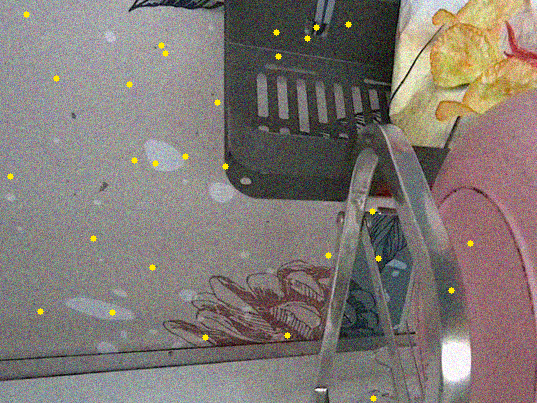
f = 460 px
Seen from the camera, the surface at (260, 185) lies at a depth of 31 centimeters.
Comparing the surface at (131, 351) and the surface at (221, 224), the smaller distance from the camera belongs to the surface at (221, 224).
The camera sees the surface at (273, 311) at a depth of 61 centimeters.
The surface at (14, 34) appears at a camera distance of 42 centimeters.
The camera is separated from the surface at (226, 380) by 57 centimeters.
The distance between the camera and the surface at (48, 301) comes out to 58 centimeters.
